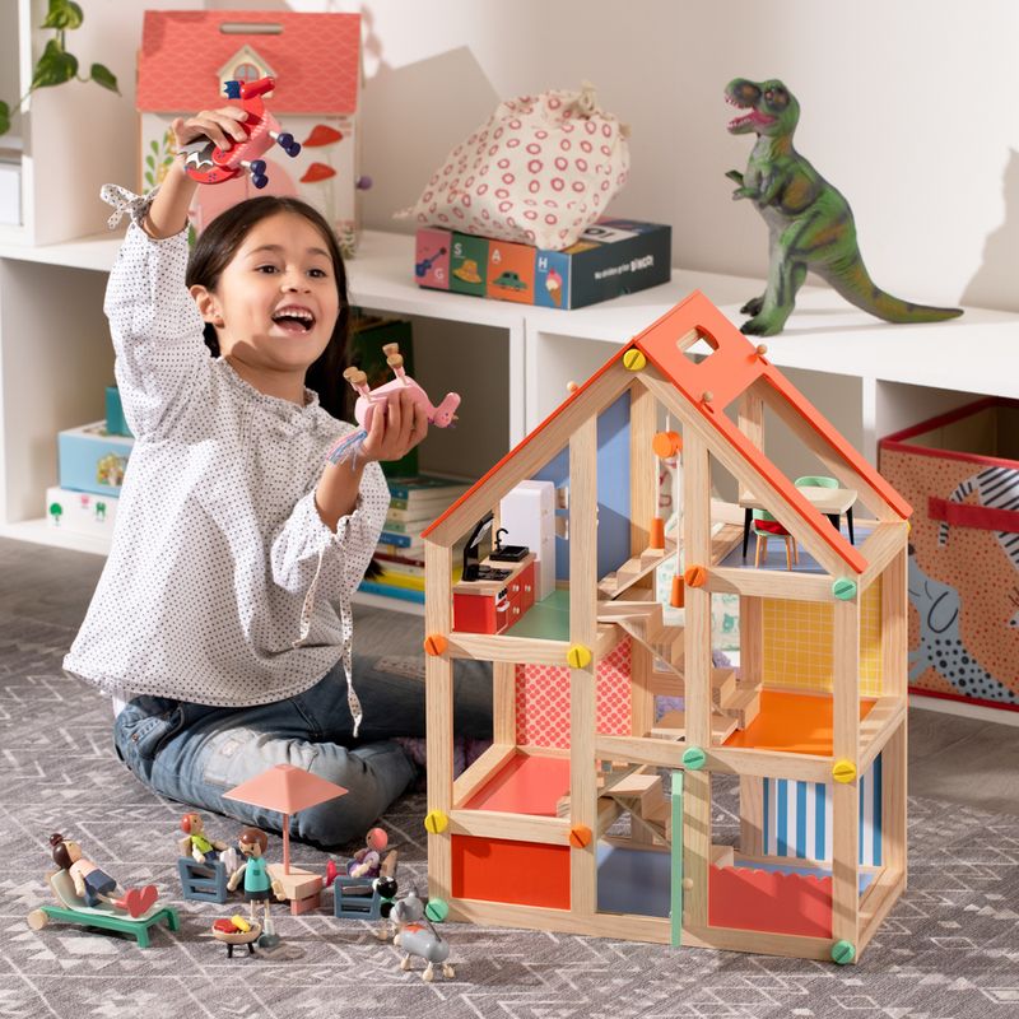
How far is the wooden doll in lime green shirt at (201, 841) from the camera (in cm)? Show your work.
Opposite edges: (182, 816), (218, 859)
Real size ≈ 5.1 cm
Size in the image = √((218 − 182)² + (859 − 816)²) = 56 px
Focal length ≈ 3540 px
Distance = focal length × real size / size in the image = 3540 × 5.1 / 56 = 322.4 cm
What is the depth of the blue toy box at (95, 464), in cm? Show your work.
Opposite edges: (57, 443), (133, 443)
Real size ≈ 9.3 cm
Size in the image = 133 − 57 = 76 px
Distance = focal length × real size / size in the image = 3540 × 9.3 / 76 = 433.2 cm
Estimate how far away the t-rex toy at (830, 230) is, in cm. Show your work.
Opposite edges: (775, 78), (775, 335)
Real size ≈ 27.3 cm
Size in the image = 335 − 78 = 257 px
Distance = focal length × real size / size in the image = 3540 × 27.3 / 257 = 376.0 cm
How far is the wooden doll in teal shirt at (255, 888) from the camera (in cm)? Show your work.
Opposite edges: (243, 831), (275, 946)
Real size ≈ 10.6 cm
Size in the image = √((275 − 243)² + (946 − 831)²) = 119 px
Distance = focal length × real size / size in the image = 3540 × 10.6 / 119 = 315.3 cm
